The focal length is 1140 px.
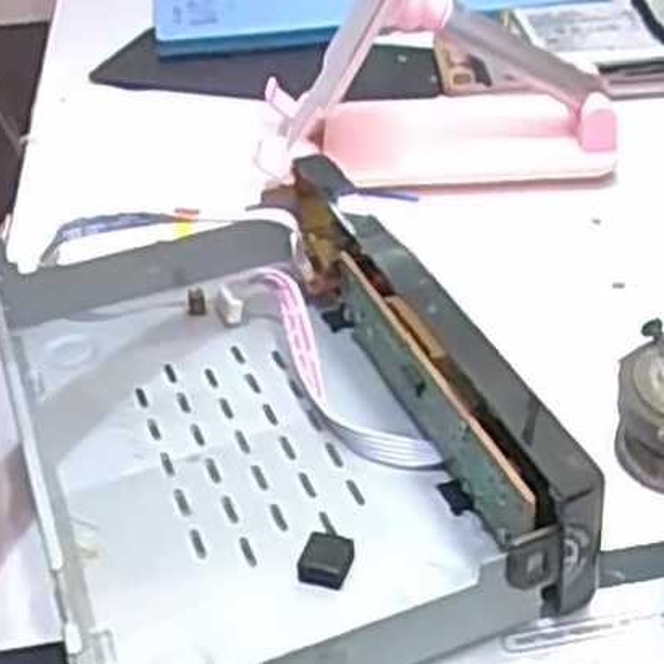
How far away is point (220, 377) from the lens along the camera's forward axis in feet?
1.078

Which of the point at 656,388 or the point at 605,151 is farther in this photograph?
the point at 605,151

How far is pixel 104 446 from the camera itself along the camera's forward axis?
307 millimetres

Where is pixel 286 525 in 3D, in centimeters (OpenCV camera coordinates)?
(-1.1, 4.6, 27.9)

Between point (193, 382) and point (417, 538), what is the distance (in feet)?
0.286

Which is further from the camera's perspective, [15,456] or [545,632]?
[15,456]

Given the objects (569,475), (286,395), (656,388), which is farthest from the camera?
(286,395)

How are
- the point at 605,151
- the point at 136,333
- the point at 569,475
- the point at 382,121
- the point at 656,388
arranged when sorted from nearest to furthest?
the point at 569,475 → the point at 656,388 → the point at 136,333 → the point at 605,151 → the point at 382,121

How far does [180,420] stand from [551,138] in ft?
0.629

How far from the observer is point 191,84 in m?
0.496

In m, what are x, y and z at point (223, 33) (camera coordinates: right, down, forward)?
(-0.052, -0.143, 0.540)

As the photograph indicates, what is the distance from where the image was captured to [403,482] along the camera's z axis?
0.291m

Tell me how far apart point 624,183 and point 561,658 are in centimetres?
21.7

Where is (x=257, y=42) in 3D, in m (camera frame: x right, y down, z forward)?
(-0.035, -0.135, 0.527)

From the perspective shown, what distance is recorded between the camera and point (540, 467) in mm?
242

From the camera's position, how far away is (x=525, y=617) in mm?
253

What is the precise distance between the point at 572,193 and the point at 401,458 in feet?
0.537

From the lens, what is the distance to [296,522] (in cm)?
27.9

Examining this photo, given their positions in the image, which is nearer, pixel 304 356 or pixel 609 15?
pixel 304 356

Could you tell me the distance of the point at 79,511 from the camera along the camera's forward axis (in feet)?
0.965

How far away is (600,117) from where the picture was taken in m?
0.409

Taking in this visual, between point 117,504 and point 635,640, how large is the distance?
129 mm

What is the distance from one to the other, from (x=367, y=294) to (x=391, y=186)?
113 millimetres
